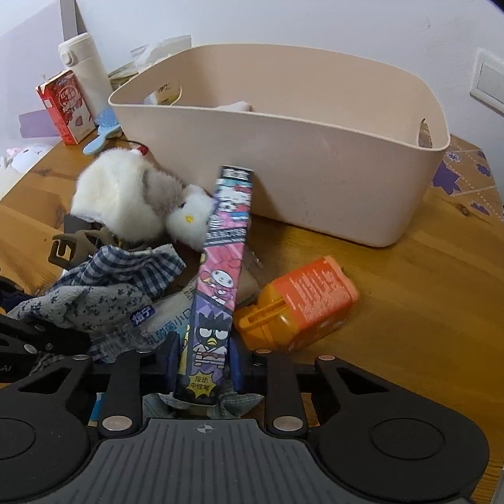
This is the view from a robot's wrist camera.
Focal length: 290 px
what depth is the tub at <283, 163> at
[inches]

6.9 inches

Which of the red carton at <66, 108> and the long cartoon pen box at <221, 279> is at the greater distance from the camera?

The red carton

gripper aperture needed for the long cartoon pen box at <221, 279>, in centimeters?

1.9 centimeters

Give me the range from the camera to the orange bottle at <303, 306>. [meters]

0.156 meters

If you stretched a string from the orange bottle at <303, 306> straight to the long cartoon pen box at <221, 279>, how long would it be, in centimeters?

5.3 centimeters

